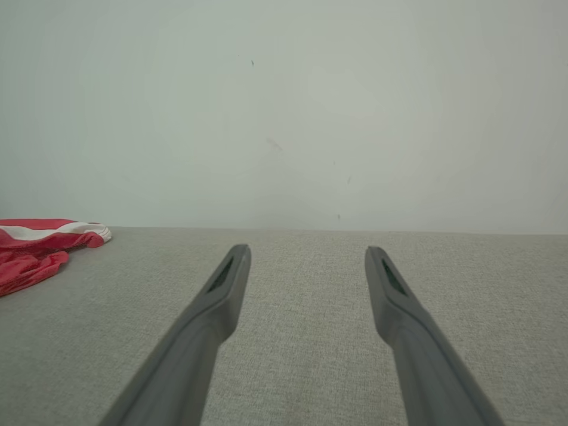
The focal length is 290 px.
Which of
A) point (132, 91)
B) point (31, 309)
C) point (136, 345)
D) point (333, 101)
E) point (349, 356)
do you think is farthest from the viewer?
point (132, 91)

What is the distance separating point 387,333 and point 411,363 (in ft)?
0.049

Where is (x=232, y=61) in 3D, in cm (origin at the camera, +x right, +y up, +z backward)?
(-10.3, 30.1, -58.6)

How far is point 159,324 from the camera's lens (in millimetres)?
258

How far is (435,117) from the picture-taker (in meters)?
0.518

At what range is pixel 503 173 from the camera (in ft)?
1.716

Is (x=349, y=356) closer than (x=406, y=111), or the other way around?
(x=349, y=356)

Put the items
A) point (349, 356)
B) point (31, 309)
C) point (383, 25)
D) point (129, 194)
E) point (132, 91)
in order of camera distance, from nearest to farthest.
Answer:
point (349, 356) → point (31, 309) → point (383, 25) → point (132, 91) → point (129, 194)

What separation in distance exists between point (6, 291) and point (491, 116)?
2.443 feet

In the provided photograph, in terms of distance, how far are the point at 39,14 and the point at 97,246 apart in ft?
1.990

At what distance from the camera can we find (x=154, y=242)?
425mm

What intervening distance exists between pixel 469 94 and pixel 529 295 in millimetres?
397

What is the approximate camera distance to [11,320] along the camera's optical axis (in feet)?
0.977

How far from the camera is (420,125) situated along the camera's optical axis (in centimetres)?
53.2

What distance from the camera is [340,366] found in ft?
0.647

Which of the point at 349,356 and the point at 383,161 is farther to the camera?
the point at 383,161

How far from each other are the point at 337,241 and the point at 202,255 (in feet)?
0.547

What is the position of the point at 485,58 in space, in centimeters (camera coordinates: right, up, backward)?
(33.9, 26.1, -45.6)

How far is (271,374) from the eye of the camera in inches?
7.84

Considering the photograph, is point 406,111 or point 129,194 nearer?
point 406,111

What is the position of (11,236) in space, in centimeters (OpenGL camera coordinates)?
(-33.3, -2.9, -37.3)

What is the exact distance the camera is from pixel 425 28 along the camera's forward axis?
1.530 feet

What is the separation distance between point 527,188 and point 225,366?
0.618 meters
